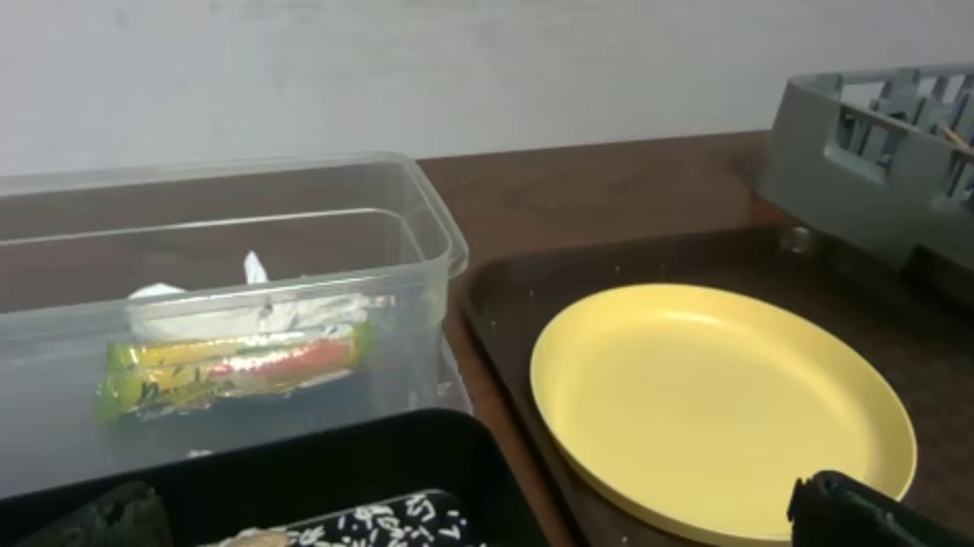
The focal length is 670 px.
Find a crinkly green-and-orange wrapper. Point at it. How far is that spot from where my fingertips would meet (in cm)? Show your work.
Where the fingertips would meet: at (469, 513), depth ≈ 9.5 cm
Crinkly green-and-orange wrapper: at (174, 376), depth ≈ 25.9 cm
Forward = object depth - fingertip depth = 25.9 - 9.5 = 16.4 cm
Right of the fingertips ≈ -11.6 cm
Down from the fingertips ≈ 0.5 cm
Distance = √(forward² + right² + down²) = √(16.4² + (-11.6)² + 0.5²) = 20.1 cm
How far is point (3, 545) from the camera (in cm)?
23.6
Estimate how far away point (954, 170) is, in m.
0.444
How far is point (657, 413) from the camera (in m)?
0.345
